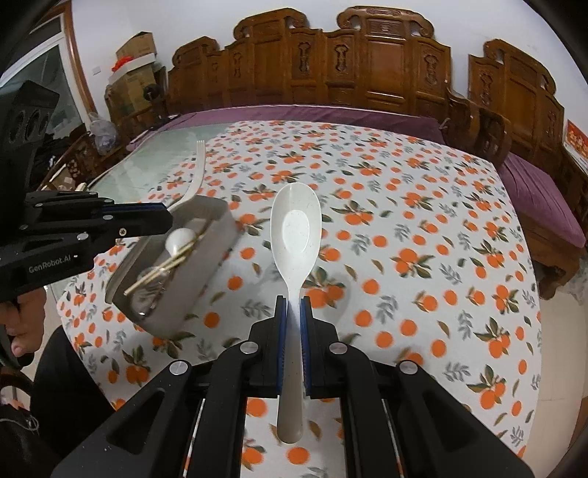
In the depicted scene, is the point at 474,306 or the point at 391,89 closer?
the point at 474,306

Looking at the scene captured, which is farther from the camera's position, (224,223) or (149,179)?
(149,179)

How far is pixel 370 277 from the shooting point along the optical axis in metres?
0.266

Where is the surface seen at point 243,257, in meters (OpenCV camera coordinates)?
(-0.069, 0.013, 0.310)

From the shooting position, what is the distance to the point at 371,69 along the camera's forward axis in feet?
2.808

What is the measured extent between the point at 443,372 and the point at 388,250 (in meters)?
0.175

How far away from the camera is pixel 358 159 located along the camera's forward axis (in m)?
0.442

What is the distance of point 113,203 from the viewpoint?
12.2 cm

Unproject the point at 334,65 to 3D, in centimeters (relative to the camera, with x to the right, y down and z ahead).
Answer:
(22.8, -100.0, 92.2)

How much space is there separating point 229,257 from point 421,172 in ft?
1.332

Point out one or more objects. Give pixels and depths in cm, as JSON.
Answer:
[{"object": "orange-print tablecloth", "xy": [422, 257], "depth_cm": 27.3}, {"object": "white spoon", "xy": [296, 228], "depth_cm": 13.9}]

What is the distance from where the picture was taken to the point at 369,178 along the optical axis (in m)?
0.395

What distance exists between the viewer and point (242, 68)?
1.126 m

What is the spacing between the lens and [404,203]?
1.124 feet

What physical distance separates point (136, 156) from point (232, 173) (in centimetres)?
63.5

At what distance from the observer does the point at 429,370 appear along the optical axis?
0.597 feet

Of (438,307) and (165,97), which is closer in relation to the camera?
(438,307)

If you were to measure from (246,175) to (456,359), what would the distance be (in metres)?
0.474
